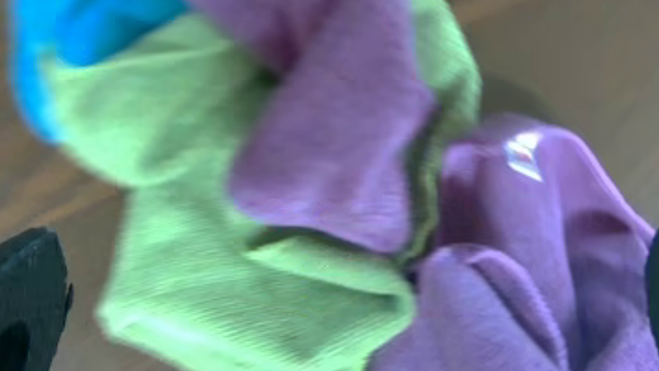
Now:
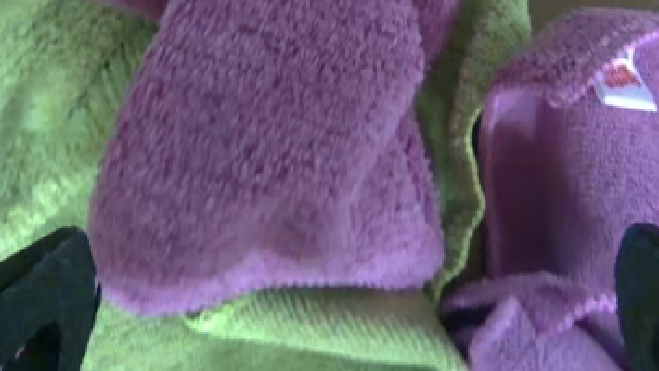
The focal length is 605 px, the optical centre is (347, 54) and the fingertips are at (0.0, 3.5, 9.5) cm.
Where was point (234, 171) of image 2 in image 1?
[322, 143]
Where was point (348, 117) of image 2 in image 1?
[381, 130]
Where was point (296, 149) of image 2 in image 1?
[354, 139]
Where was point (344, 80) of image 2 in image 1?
[383, 111]
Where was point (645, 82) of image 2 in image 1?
[537, 166]
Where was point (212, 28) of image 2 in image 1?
[325, 73]
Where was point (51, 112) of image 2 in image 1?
[205, 110]
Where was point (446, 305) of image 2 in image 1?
[405, 270]
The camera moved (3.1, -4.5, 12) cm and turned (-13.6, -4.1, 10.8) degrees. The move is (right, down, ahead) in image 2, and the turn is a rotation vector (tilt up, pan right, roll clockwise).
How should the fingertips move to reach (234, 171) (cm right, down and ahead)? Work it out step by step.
Same point in image 1: (322, 143)
Lens distortion: small
Without the rotation = (322, 143) rotated by (13.6, 4.1, -10.8) degrees = (369, -2)
Disparity in y = -2 - 171 = -173 px
Pixels from centre = -2 - 54 = -56 px
Depth = (focal length * move down - pixels from centre * move ahead) / disparity = (605 * (-4.5) - (-56) * 12) / (-173) = (-2722.5 - (-672)) / (-173) = -2050.5 / (-173) = 11.9 cm
Right of the camera = (x - centre x) * depth / focal length = (234 - 347) * 11.9 / 605 = -2.2 cm
Down from the camera = (y - centre y) * depth / focal length = (171 - 54) * 11.9 / 605 = 2.3 cm
Offset = (right, down, depth) - fingertips = (-2.2, 2.3, 11.9) - (0.0, 3.5, 9.5) = (-2.2, -1.2, 2.4) cm
Would the fingertips close on that exact spot? no
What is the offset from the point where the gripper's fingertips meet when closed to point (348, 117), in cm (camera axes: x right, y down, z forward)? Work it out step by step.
Same point in image 1: (381, 130)
Lens distortion: small
Without the rotation = (381, 130) rotated by (13.6, 4.1, -10.8) degrees = (425, -25)
Disparity in y = -25 - 117 = -142 px
Pixels from centre = -25 - 54 = -79 px
Depth = (focal length * move down - pixels from centre * move ahead) / disparity = (605 * (-4.5) - (-79) * 12) / (-142) = (-2722.5 - (-948)) / (-142) = -1774.5 / (-142) = 12.5 cm
Right of the camera = (x - centre x) * depth / focal length = (348 - 347) * 12.5 / 605 = 0.0 cm
Down from the camera = (y - centre y) * depth / focal length = (117 - 54) * 12.5 / 605 = 1.3 cm
Offset = (right, down, depth) - fingertips = (0.0, 1.3, 12.5) - (0.0, 3.5, 9.5) = (0.0, -2.2, 3.0) cm
Would the fingertips close on that exact spot? no
